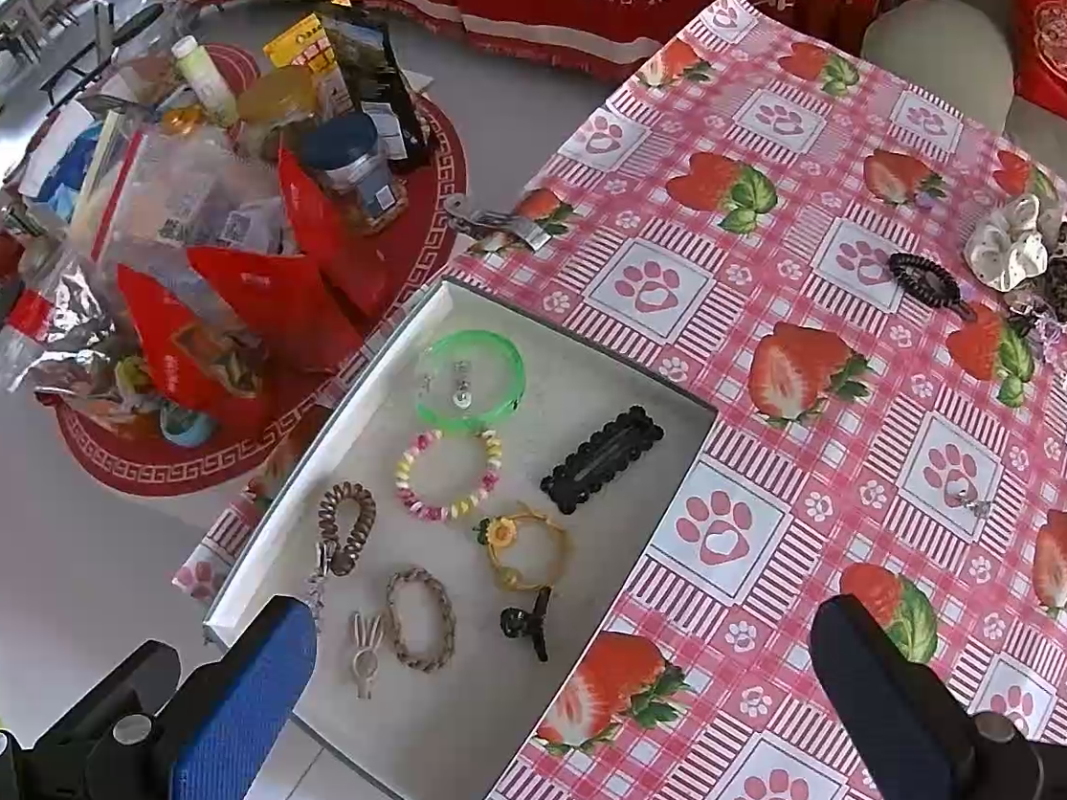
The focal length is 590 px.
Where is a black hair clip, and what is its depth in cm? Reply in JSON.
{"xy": [611, 449], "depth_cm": 36.3}
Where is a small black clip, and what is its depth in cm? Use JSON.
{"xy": [516, 621], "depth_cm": 32.9}
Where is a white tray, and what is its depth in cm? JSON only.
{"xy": [435, 738], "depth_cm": 31.4}
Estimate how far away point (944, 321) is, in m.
0.384
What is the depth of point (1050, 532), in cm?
31.7
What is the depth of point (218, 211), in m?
0.617
